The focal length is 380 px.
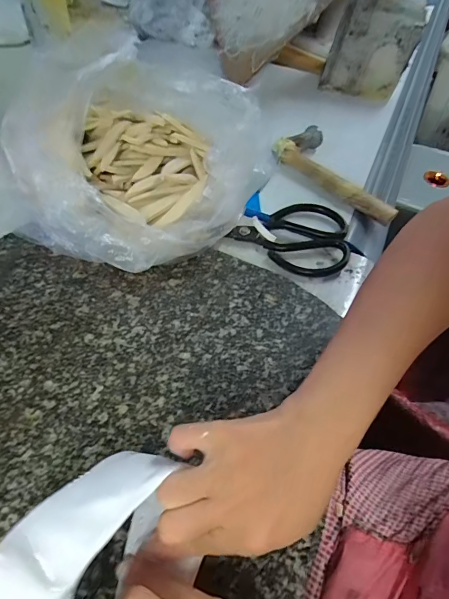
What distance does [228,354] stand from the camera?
329mm

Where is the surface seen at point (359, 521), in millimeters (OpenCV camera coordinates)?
(124, 204, 350)

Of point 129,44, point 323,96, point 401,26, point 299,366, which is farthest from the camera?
point 323,96

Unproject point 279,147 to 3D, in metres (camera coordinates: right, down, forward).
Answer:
(0.071, -0.195, 0.490)

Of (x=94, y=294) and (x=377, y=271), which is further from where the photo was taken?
(x=94, y=294)

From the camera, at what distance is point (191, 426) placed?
23.1 cm

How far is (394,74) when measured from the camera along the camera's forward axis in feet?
1.920

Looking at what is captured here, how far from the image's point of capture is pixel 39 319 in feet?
1.111

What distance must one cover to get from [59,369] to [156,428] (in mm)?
96

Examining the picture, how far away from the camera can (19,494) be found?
25.7 cm

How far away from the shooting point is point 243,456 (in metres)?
0.222

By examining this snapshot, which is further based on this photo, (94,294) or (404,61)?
(404,61)

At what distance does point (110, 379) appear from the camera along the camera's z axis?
12.19 inches

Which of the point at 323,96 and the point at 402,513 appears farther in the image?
the point at 323,96

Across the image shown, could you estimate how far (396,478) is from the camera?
395mm

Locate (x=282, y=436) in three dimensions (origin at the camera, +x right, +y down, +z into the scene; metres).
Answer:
(0.035, 0.083, 0.230)

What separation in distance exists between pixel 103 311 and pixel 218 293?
107 millimetres

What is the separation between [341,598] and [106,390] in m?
0.260

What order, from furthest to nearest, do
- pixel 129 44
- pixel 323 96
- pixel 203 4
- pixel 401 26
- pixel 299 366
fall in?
pixel 203 4
pixel 323 96
pixel 401 26
pixel 299 366
pixel 129 44

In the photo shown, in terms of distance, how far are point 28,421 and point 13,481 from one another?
0.041m

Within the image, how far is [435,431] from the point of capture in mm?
632

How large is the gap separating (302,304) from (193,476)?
20.0 cm

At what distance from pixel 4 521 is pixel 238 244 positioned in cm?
31.9
